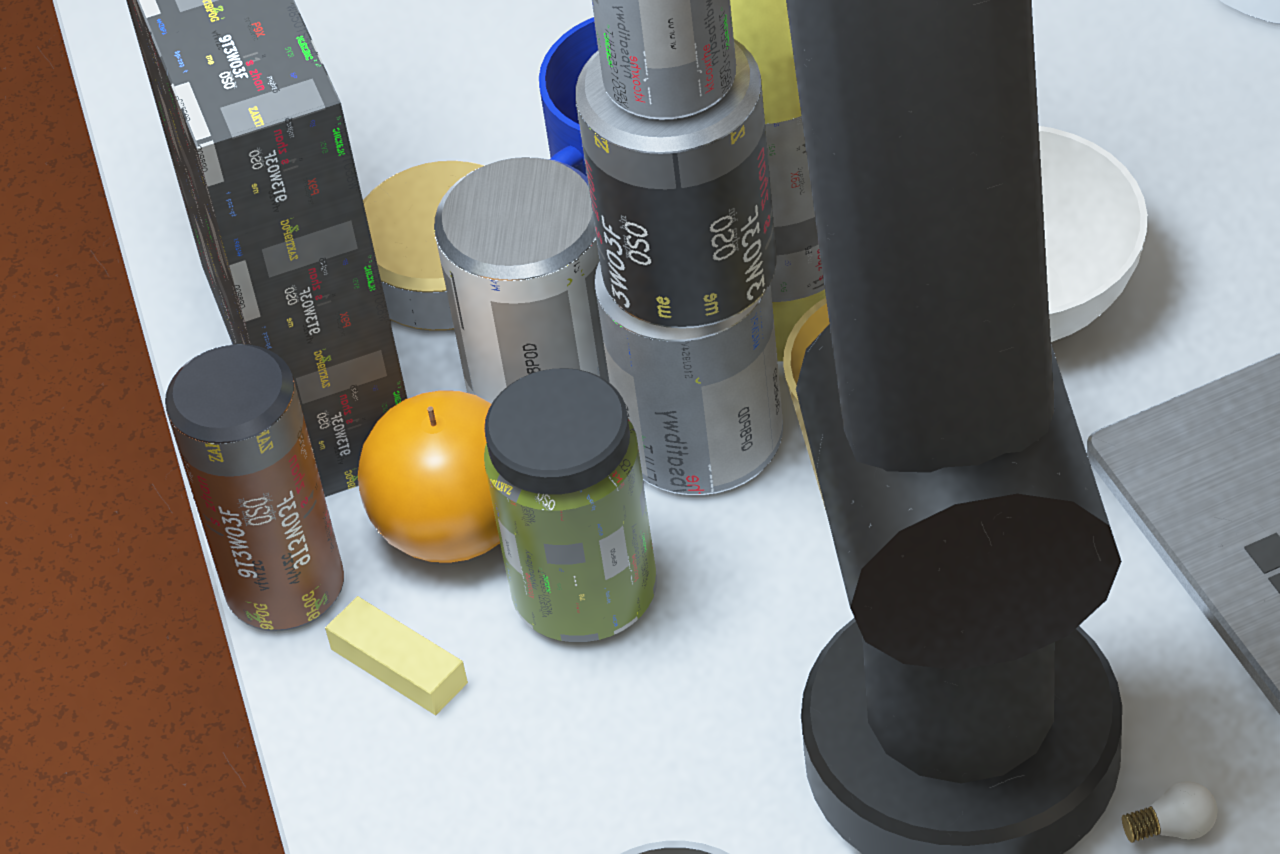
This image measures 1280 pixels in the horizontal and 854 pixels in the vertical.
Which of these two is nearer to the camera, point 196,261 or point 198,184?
point 198,184

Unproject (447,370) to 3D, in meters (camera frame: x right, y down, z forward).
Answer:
(-0.089, -0.026, 1.463)

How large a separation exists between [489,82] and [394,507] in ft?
1.05

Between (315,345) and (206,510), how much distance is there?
8.7 centimetres

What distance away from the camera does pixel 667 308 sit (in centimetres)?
130.4

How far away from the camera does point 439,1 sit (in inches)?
64.24

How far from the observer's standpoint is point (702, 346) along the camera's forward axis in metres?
1.32

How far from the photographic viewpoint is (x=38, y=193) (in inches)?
102.45

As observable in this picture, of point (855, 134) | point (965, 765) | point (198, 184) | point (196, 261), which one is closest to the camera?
point (855, 134)

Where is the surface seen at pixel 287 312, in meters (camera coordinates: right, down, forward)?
(-0.148, -0.048, 1.329)

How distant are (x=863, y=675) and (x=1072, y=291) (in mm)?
257

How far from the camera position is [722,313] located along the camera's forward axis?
4.293 ft

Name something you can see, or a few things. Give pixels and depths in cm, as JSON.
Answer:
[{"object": "box", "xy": [276, 207], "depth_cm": 128.5}, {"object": "can", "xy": [681, 202], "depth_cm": 125.6}]

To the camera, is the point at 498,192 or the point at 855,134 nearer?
the point at 855,134

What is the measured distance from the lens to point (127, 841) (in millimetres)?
2174

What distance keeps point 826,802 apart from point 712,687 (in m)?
0.09

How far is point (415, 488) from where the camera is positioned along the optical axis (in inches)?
52.78

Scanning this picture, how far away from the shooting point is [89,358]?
2.48 meters
